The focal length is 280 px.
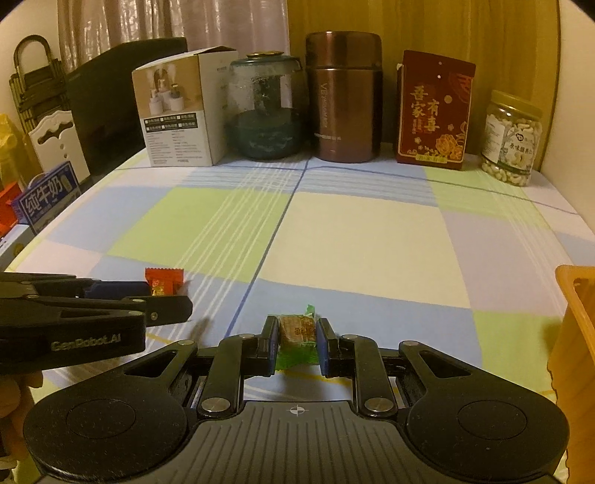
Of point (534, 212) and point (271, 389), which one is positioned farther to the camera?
point (534, 212)

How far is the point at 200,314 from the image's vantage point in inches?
7.72

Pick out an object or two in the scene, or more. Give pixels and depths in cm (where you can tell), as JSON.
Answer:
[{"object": "orange open box", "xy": [573, 335]}, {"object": "green-wrapped snack", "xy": [298, 333], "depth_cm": 13.4}, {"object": "red snack", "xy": [164, 281], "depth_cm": 20.3}]

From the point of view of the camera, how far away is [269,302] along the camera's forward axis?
203mm

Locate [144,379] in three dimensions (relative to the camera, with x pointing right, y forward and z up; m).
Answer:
(-0.041, 0.061, -0.032)

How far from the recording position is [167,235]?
0.273 meters

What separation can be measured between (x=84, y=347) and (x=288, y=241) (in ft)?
0.644

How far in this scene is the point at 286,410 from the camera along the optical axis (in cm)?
5.6

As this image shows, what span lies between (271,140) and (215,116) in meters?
0.097

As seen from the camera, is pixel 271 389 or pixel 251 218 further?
pixel 251 218

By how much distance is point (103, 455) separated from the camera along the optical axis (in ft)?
0.109

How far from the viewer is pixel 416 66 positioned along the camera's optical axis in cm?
27.8

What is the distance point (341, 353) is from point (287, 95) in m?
0.367

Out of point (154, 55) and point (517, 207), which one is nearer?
point (517, 207)

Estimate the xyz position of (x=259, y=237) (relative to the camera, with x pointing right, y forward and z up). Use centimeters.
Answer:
(-3.6, 26.3, 1.9)

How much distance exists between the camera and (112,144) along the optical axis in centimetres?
62.4

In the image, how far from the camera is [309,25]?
0.337 metres

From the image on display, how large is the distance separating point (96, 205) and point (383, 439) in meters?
0.460
